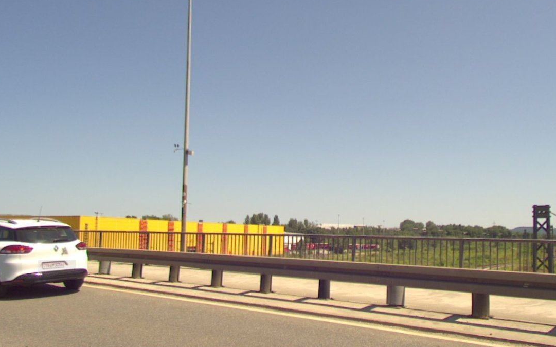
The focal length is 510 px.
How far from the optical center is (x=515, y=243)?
9095 mm

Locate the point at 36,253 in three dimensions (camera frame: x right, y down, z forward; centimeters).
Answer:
(-420, 136, 916)

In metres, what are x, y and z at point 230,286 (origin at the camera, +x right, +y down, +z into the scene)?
(-0.95, 2.25, 10.42)

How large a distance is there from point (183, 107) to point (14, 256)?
7654mm

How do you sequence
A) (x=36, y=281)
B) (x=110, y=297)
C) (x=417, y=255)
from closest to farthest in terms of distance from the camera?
(x=36, y=281), (x=110, y=297), (x=417, y=255)

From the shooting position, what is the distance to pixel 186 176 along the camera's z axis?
1563cm

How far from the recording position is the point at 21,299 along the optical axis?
950 cm

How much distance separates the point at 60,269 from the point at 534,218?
1040cm

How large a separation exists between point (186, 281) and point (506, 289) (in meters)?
7.26

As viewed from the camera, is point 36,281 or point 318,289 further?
point 318,289

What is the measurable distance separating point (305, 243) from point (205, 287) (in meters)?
2.85

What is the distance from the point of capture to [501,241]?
9212 millimetres

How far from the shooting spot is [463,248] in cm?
960

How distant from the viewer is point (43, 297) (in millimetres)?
9735

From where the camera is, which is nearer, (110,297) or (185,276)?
(110,297)

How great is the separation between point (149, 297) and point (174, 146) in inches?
286

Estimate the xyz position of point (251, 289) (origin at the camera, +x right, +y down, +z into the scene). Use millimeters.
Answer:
(-511, 2212, 10039)

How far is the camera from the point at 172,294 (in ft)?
31.9

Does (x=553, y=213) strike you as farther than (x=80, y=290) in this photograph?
Yes

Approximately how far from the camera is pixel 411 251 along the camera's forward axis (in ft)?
34.3

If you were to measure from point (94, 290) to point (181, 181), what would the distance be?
18.3 feet

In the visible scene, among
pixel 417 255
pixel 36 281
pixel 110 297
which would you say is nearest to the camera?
pixel 36 281

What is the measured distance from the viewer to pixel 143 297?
9594mm
